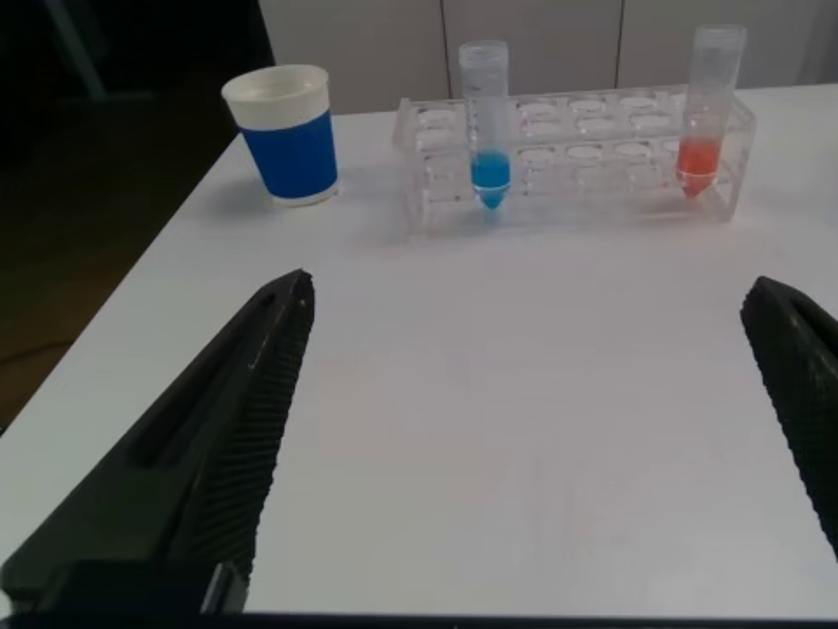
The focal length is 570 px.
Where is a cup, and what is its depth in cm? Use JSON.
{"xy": [294, 166], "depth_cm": 43.5}
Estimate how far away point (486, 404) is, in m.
0.295
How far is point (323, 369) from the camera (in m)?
0.322
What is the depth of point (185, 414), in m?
0.081
